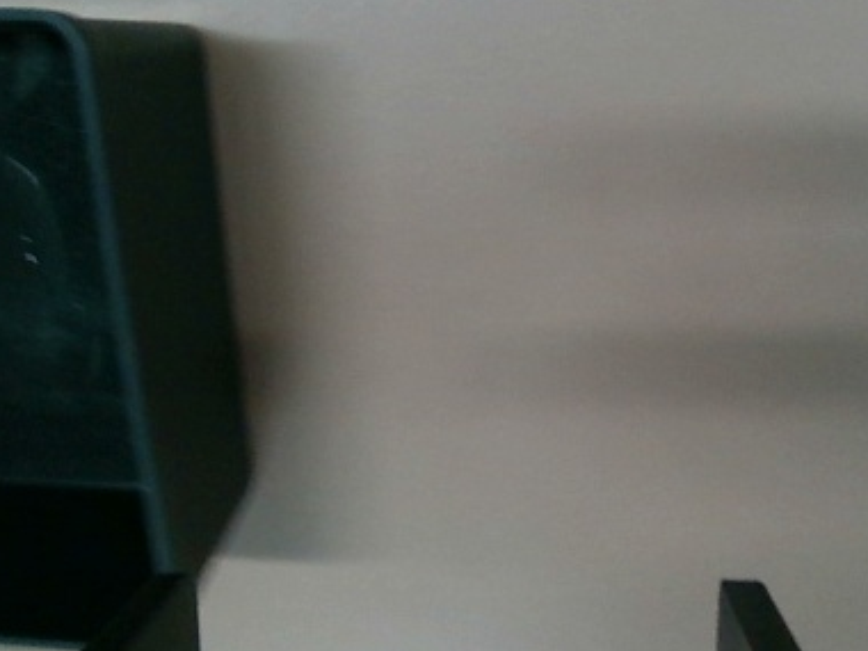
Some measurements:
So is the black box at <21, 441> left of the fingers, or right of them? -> Left
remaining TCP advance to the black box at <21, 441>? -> 26.3cm
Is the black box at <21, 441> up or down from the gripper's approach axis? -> Down
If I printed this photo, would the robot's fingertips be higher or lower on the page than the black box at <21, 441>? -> Lower
